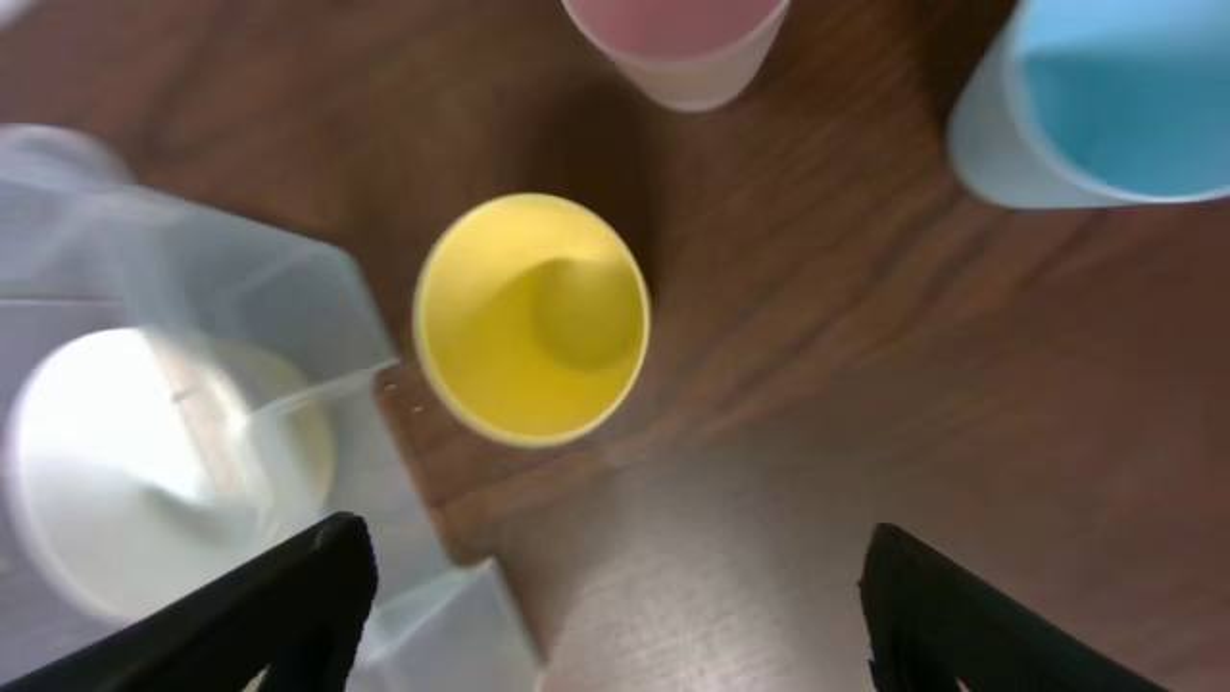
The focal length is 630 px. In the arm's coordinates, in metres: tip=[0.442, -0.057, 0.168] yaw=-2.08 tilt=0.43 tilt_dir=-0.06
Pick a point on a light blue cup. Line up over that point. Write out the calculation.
Light blue cup: at (1090, 116)
Where the gripper would land: (691, 405)
Offset right in the picture ≈ 0.148 m
Offset up in the picture ≈ 0.115 m
Picture right, in the arm's axes = (cos(yaw), sin(yaw)) = (cos(-2.08), sin(-2.08)) = (-0.487, -0.873)
Picture up, in the arm's axes = (-sin(yaw), cos(yaw)) = (0.873, -0.487)
Move = offset right · picture right + offset up · picture up = 0.148 · (-0.487, -0.873) + 0.115 · (0.873, -0.487) = (0.028, -0.185) m
New position = tip + move = (0.442, -0.057) + (0.028, -0.185) = (0.470, -0.242) m
Length of the move = √(0.028² + (-0.185)²) = 0.187 m
Lined up to begin with (within 0.02 m)? 0.187 ≥ 0.02, so no
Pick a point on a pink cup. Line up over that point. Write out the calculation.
Pink cup: at (677, 70)
Where the gripper would land: (691, 405)
Offset right in the picture ≈ 0.000 m
Offset up in the picture ≈ 0.112 m
Picture right, in the arm's axes = (cos(yaw), sin(yaw)) = (cos(-2.08), sin(-2.08)) = (-0.487, -0.873)
Picture up, in the arm's axes = (-sin(yaw), cos(yaw)) = (0.873, -0.487)
Move = offset right · picture right + offset up · picture up = 0.000 · (-0.487, -0.873) + 0.112 · (0.873, -0.487) = (0.098, -0.055) m
New position = tip + move = (0.442, -0.057) + (0.098, -0.055) = (0.540, -0.112) m
Length of the move = √(0.098² + (-0.055)²) = 0.112 m
Lined up to begin with (within 0.02 m)? 0.112 ≥ 0.02, so no
